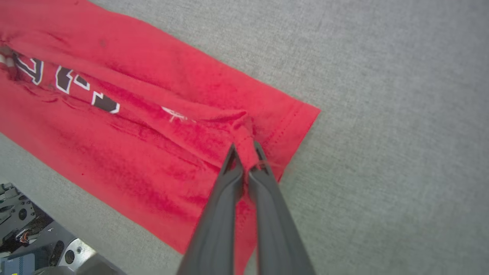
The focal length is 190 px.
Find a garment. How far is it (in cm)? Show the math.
Location: (153, 126)
Endpoints: (91, 193), (170, 35)
Span in pixels = √((170 - 91)² + (193 - 35)²) = 177 px
True span ≈ 15.0 cm
Depth = focal length · true span / span in pixels = 190 · 15.0 / 177 = 16.1 cm
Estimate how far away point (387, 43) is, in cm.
14.0
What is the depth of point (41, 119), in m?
0.165
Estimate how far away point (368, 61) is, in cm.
13.8
